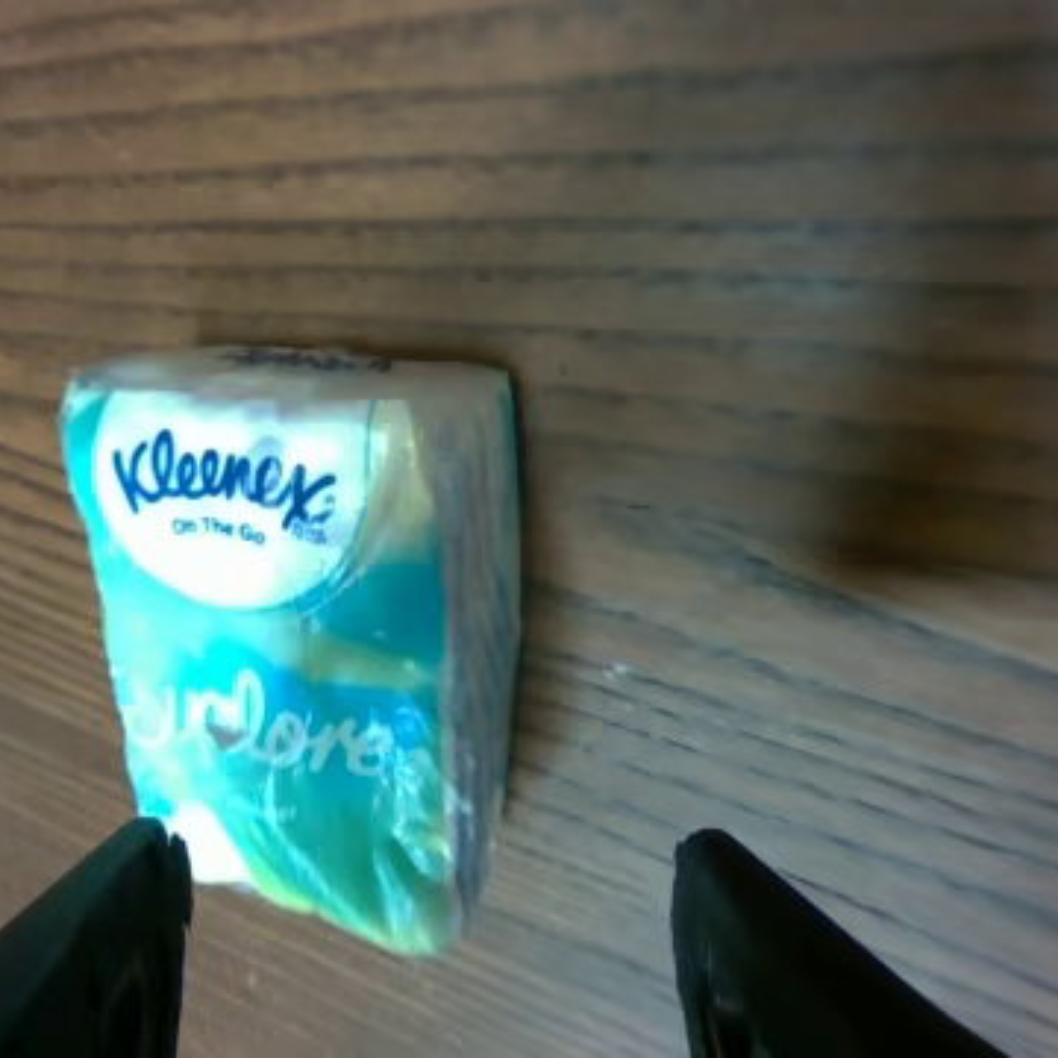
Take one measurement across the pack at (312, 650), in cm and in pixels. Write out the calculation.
True size ~ 5.3 cm
Endpoints: (107, 650), (518, 650)
Size in pixels = 518 - 107 = 411 px
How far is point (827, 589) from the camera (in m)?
0.113
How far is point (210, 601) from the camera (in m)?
0.111
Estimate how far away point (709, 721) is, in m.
0.126
